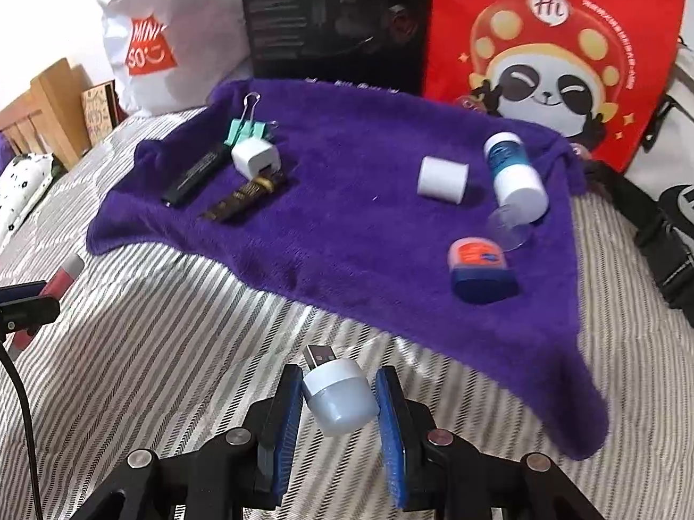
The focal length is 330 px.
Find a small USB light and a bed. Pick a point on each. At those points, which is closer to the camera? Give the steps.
Small USB light: pixel (338, 395), depth ≈ 10.4 cm
Bed: pixel (173, 355), depth ≈ 17.4 cm
Depths: 10.4 < 17.4
Closer to the camera: small USB light
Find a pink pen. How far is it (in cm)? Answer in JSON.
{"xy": [63, 277], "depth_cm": 15.4}
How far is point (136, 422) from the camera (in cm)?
15.1
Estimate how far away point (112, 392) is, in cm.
16.1
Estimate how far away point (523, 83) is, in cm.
21.3
